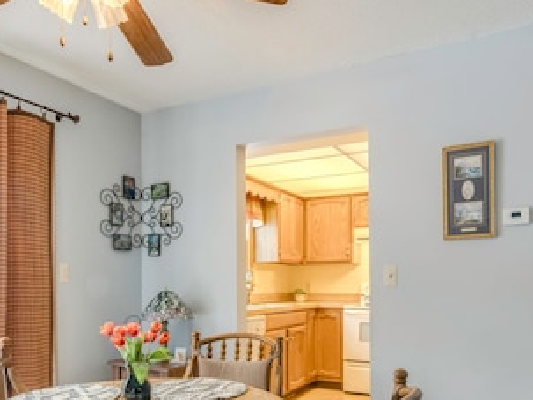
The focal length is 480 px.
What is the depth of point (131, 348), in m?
1.55
